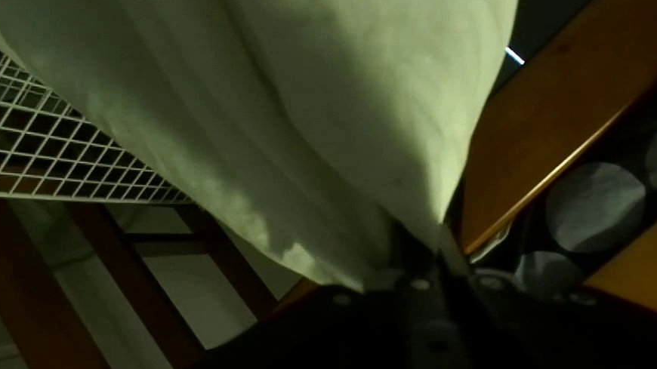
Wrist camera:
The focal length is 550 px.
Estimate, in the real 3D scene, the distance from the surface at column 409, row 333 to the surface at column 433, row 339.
Estimated: 5 mm.

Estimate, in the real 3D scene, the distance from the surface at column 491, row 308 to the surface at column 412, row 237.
Estimated: 40 mm.

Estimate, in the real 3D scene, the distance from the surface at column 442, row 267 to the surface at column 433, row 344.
Estimated: 43 mm.

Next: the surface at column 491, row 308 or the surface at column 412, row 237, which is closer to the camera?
the surface at column 491, row 308

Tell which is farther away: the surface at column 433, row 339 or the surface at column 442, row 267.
That would be the surface at column 442, row 267.

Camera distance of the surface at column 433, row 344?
97 mm or so.

